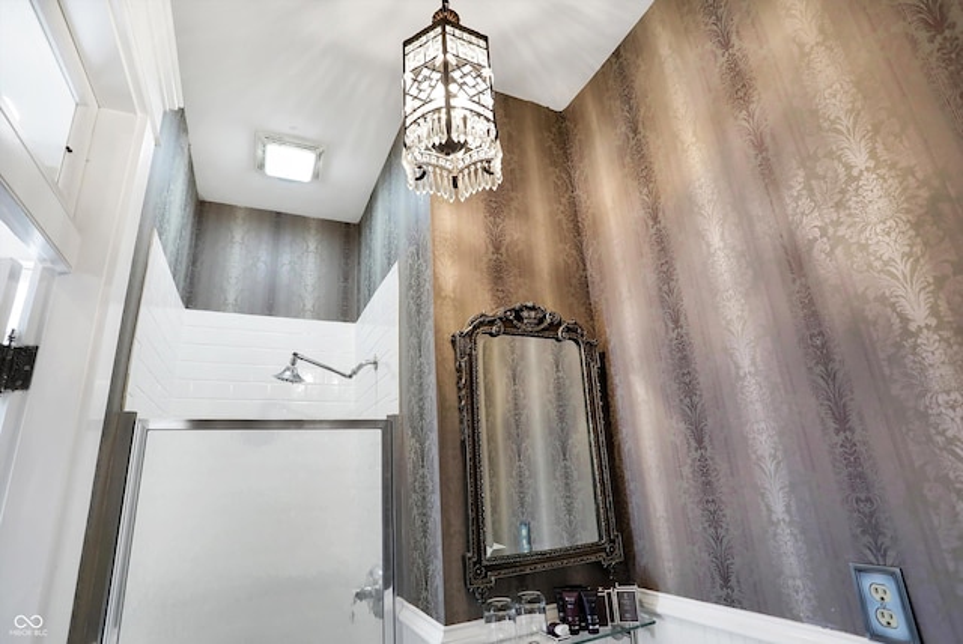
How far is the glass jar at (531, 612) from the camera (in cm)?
136.9
